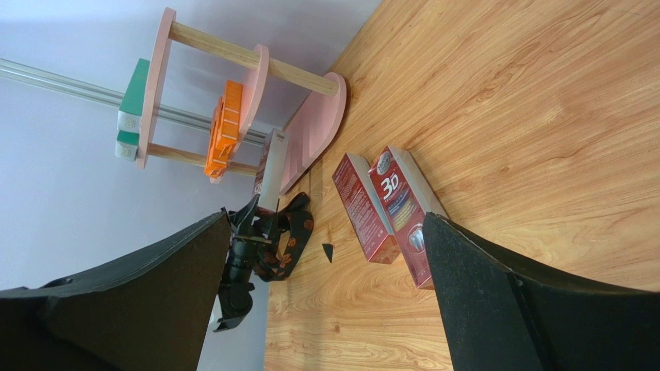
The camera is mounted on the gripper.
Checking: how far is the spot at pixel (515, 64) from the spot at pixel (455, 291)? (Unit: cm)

33.8 cm

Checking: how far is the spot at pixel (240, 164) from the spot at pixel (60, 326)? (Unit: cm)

87.6 cm

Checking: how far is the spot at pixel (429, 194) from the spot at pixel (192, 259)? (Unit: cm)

34.7 cm

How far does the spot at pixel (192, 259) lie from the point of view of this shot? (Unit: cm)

11.1 cm

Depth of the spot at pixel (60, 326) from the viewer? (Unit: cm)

5.8 cm

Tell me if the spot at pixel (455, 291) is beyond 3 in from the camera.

yes

